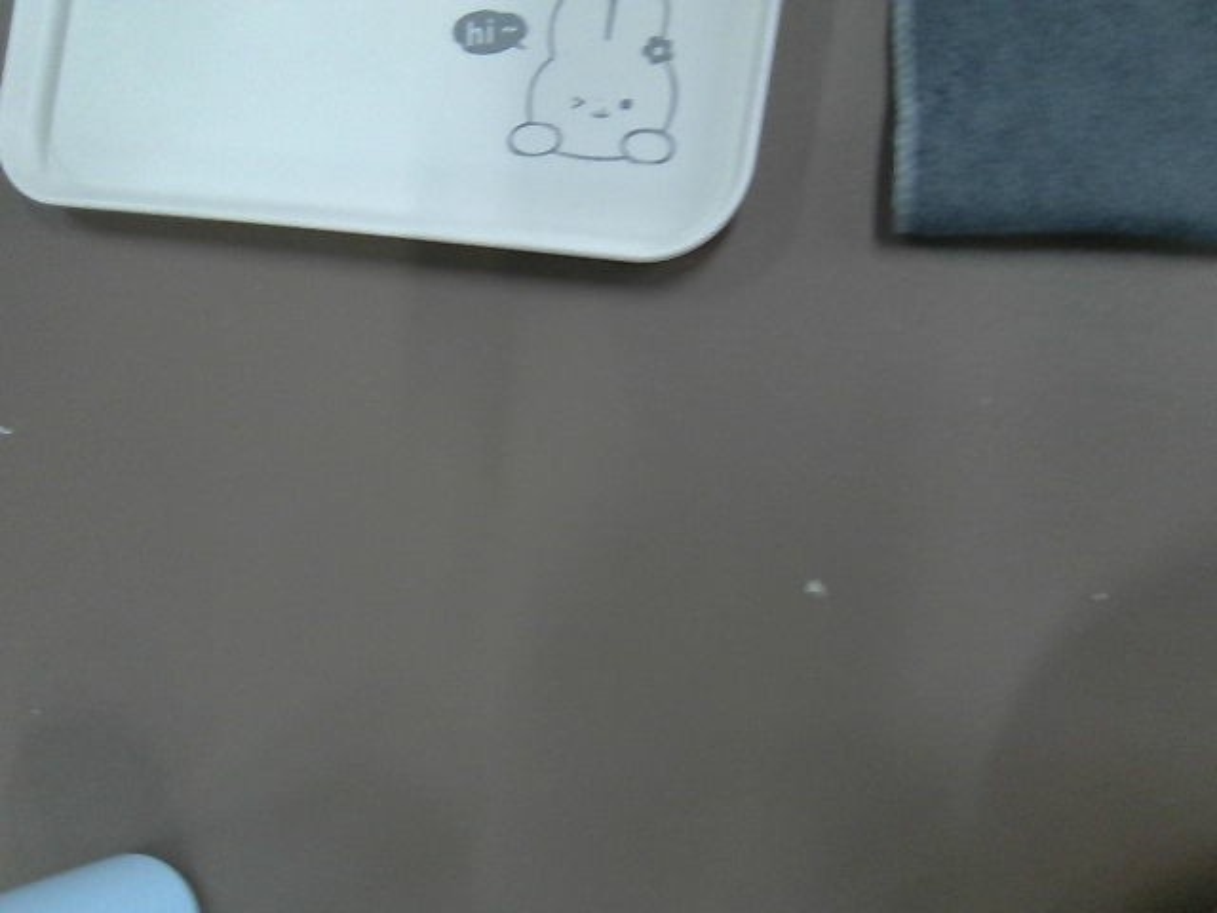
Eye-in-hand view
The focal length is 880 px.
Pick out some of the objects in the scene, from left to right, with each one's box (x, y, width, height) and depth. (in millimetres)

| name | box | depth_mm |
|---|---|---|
| white rectangular tray | [0, 0, 780, 261] | 306 |
| dark blue cloth | [894, 0, 323, 243] | 268 |

